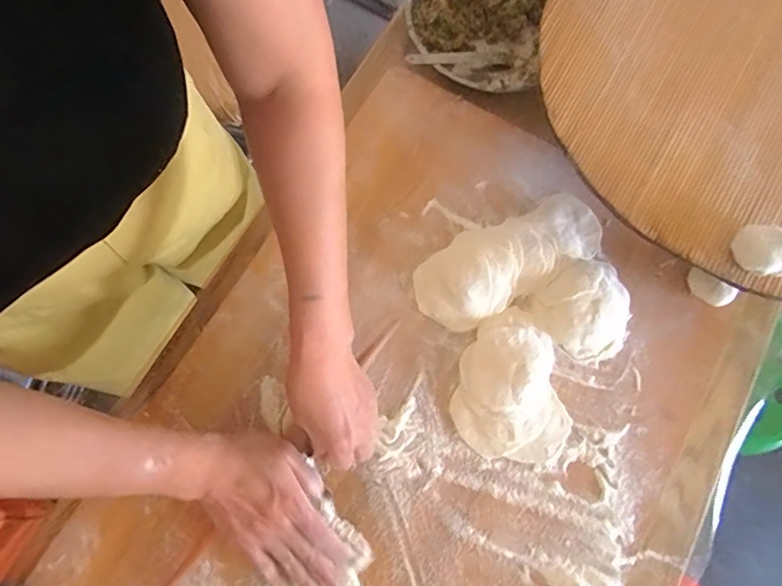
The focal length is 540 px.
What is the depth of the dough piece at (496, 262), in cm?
60.7
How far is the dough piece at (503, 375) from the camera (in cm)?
57.0
